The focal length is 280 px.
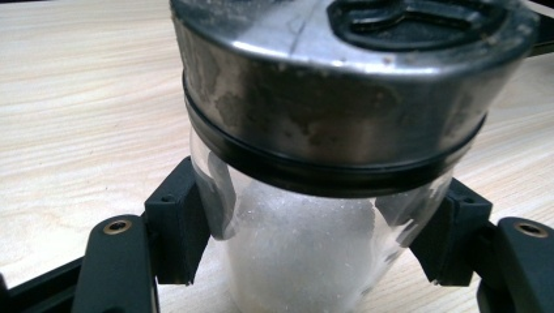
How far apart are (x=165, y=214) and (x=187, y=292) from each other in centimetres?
7.8

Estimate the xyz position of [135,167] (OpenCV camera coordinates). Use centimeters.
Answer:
(-8.9, 0.7, 17.7)

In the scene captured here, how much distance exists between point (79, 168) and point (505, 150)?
29.2 cm

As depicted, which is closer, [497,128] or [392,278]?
[392,278]

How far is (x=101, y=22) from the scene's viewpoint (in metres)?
0.33

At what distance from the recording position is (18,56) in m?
0.26

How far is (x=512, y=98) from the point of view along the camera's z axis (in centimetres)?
25.7

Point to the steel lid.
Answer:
(340,85)

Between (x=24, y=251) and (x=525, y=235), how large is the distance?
0.19 metres

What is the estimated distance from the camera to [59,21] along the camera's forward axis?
1.065 ft

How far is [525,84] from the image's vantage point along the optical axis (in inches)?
10.97

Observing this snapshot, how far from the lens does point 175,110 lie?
22.0 centimetres

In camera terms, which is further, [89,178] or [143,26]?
[143,26]

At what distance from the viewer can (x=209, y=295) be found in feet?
0.42

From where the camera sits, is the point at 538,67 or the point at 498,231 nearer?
the point at 498,231

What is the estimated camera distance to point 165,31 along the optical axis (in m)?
0.32

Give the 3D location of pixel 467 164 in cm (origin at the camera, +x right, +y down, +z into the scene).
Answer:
(13.1, 0.6, 19.4)

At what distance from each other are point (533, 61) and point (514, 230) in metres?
0.37
